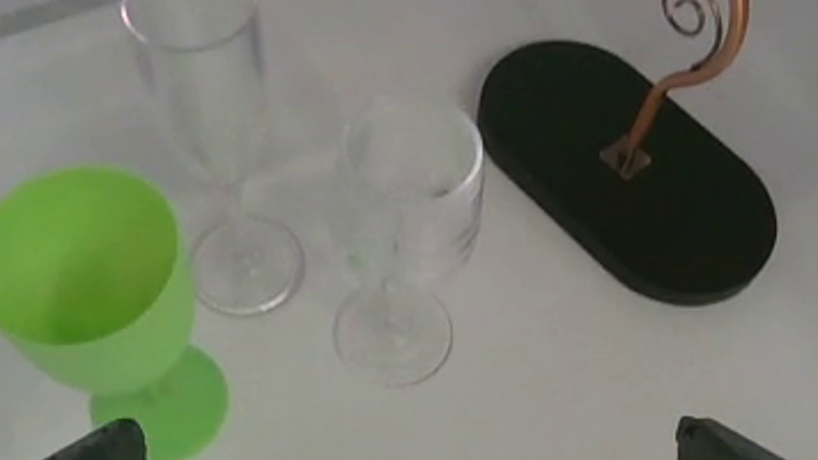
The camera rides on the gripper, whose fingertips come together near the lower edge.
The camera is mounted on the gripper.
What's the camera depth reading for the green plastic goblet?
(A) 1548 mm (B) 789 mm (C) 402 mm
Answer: C
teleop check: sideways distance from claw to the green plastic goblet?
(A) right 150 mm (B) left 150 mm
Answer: B
